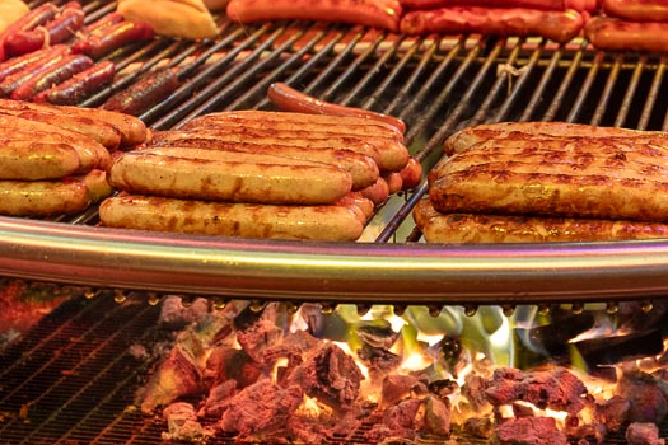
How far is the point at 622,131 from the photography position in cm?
324

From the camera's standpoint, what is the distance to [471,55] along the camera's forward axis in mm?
4522

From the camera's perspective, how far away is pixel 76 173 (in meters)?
3.05

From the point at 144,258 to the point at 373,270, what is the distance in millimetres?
401

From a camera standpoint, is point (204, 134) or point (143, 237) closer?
point (143, 237)

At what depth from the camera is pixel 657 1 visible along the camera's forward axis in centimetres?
431

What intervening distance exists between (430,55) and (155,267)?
90.0 inches

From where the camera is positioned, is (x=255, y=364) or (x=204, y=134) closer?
(x=204, y=134)

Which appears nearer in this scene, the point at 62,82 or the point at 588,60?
the point at 62,82

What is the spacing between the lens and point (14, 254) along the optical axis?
2.55 metres

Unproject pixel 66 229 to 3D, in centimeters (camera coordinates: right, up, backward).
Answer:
(-47, -1, -255)

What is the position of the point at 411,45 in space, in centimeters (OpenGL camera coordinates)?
(25, 56, -451)

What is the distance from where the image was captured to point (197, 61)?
4.39 m

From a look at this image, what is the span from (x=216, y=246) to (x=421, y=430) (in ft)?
3.89

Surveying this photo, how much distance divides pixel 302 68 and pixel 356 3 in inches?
14.6

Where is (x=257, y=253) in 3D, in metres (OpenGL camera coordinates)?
(-0.13, -0.05, -2.46)

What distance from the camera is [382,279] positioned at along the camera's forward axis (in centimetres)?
241

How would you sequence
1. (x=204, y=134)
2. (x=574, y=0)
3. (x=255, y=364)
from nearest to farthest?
1. (x=204, y=134)
2. (x=255, y=364)
3. (x=574, y=0)

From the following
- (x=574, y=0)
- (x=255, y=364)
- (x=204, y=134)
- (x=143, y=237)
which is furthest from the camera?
(x=574, y=0)

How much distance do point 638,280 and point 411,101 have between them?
1845 millimetres

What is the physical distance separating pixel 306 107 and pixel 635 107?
4.23 feet

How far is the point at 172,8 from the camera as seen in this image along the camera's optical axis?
455cm

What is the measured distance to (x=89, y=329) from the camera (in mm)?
4196
